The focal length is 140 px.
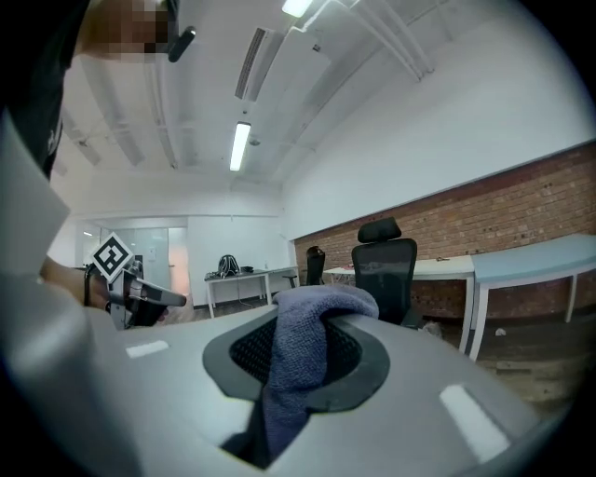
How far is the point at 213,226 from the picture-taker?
297.4cm

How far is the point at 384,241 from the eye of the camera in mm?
967

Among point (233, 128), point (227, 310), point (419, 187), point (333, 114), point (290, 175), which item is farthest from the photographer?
point (290, 175)

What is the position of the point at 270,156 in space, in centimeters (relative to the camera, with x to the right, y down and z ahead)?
(-67.4, -180.3, 285.9)

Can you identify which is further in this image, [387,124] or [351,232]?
[351,232]

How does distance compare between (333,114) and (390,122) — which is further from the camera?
(333,114)

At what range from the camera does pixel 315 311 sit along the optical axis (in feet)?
0.276

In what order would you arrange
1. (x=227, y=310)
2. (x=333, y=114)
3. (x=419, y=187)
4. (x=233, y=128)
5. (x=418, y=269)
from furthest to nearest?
(x=227, y=310) → (x=233, y=128) → (x=333, y=114) → (x=419, y=187) → (x=418, y=269)

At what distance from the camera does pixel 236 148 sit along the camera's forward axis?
6.635 ft

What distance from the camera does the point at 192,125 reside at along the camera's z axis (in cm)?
175.2

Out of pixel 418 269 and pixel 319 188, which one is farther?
pixel 319 188

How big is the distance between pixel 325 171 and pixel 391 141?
124.0cm

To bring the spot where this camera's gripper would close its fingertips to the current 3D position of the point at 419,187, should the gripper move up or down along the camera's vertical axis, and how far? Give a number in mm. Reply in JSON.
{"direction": "up", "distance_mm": 567}

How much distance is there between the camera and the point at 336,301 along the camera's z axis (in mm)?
86

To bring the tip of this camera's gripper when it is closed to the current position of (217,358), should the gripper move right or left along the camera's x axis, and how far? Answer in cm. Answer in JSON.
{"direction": "left", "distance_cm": 2.8}

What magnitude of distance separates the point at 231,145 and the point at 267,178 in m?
1.309

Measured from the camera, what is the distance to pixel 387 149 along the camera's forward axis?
4.508ft

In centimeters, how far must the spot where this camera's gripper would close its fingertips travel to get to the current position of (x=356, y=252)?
115.0

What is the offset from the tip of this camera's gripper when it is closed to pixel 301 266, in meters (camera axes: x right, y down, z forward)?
(0.022, 0.686, 3.363)

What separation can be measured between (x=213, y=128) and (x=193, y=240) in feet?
7.780

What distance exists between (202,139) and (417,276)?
12.693ft

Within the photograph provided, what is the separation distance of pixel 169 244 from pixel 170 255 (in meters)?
0.258

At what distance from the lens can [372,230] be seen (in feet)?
3.367

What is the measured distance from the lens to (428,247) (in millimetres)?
1193

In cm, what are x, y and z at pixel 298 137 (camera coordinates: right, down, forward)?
(-4.1, -186.4, 229.4)

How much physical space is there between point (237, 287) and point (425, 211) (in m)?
3.675

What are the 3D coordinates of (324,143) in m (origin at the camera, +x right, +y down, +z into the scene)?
(0.445, -1.764, 2.316)
